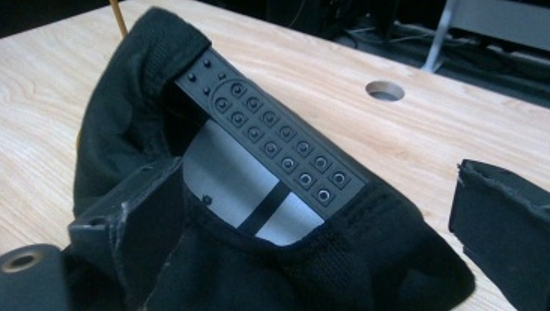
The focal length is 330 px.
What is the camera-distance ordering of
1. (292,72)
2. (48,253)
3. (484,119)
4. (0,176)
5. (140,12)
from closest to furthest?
(48,253) < (0,176) < (484,119) < (292,72) < (140,12)

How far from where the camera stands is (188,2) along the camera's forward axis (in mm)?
664

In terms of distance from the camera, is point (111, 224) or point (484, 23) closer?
point (111, 224)

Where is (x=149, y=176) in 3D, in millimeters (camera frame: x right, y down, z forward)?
(-31, 5, 82)

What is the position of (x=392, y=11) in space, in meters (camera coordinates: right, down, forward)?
(0.593, -0.723, 1.623)

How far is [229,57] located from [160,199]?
1.443 ft

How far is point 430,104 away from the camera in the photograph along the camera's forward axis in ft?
1.330

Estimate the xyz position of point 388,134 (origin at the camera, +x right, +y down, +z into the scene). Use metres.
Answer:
(0.127, -0.023, 0.361)

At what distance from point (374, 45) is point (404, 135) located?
1.711 meters

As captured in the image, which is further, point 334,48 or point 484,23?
point 484,23

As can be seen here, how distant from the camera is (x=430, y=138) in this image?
355mm

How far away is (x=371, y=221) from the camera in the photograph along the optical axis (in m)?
0.133

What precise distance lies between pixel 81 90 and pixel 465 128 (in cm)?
47.1

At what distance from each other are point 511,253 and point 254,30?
0.553m

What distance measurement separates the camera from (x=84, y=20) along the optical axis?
0.590m

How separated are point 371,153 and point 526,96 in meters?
1.668

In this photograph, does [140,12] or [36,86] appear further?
[140,12]

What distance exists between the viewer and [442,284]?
13.2 cm

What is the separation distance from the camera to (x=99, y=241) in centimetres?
6.2

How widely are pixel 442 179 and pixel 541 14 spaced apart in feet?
4.822

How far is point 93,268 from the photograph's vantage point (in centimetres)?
6.4

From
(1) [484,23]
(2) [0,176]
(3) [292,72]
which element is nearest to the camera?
(2) [0,176]

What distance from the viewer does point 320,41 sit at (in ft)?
1.757
